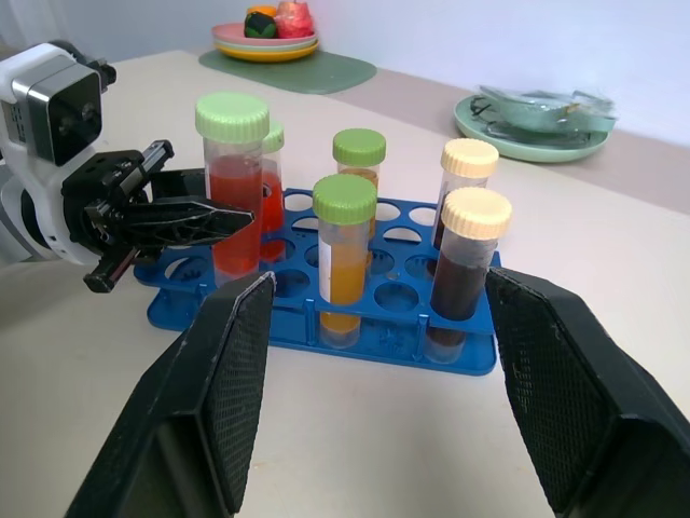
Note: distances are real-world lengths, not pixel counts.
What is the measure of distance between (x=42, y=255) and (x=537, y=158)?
49.0cm

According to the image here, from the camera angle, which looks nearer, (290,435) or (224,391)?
(224,391)

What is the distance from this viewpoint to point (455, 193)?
8.93 inches

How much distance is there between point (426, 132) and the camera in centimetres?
56.2

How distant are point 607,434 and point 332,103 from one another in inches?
25.00

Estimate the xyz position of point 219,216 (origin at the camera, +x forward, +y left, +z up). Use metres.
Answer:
(0.217, 0.063, 0.020)

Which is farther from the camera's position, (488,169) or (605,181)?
(605,181)

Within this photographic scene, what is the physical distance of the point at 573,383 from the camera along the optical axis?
2.58 inches

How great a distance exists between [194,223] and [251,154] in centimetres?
5.1

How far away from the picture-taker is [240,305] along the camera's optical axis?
78 millimetres

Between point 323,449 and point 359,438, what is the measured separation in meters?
0.020

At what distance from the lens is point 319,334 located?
0.279 metres

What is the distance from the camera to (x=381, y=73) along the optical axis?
0.758 metres

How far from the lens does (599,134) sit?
1.678ft

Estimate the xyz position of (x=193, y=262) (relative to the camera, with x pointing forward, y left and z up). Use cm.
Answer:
(29.3, 10.3, -0.5)

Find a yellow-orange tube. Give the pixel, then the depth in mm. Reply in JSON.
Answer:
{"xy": [343, 260], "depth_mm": 240}

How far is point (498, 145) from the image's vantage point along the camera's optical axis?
19.91 inches

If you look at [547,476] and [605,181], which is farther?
[605,181]
